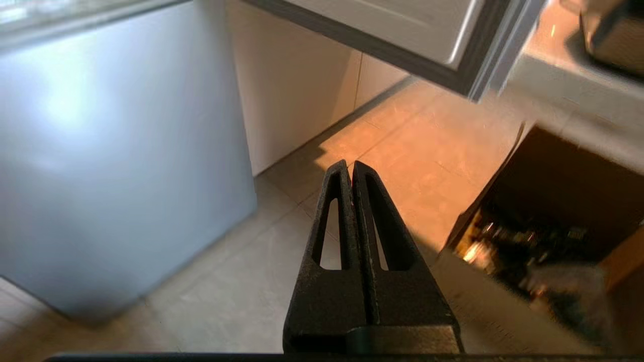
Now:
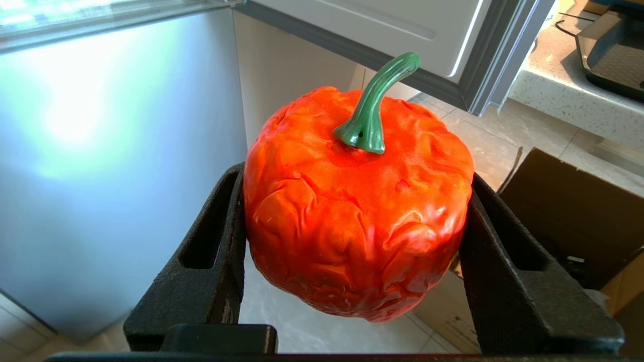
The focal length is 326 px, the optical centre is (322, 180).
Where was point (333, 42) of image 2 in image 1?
[329, 28]
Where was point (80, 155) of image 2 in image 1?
[80, 149]
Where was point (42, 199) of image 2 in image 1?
[45, 194]
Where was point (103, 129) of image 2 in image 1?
[101, 123]
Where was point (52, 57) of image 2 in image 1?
[43, 51]
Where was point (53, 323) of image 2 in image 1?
[67, 311]
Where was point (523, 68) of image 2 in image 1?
[524, 51]
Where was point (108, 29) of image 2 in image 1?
[98, 20]
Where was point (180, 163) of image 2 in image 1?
[180, 153]
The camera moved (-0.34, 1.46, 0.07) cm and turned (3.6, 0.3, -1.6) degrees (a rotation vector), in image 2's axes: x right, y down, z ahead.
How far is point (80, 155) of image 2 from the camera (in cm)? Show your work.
Match in image 1: (80, 149)
Lens distortion: small
With the camera's turn undone = (80, 149) rotated by (-3.6, -0.3, 1.6) degrees = (79, 163)
Disparity in y = 163 - 155 = 8 px, too small to triangulate
Depth by eye ≈ 60.9 cm
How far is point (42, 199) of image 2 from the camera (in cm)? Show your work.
Match in image 1: (45, 194)
Lens distortion: small
With the camera's turn undone = (45, 194) rotated by (-3.6, -0.3, 1.6) degrees = (40, 207)
Disparity in y = 207 - 199 = 8 px, too small to triangulate
Depth by eye ≈ 60.2 cm
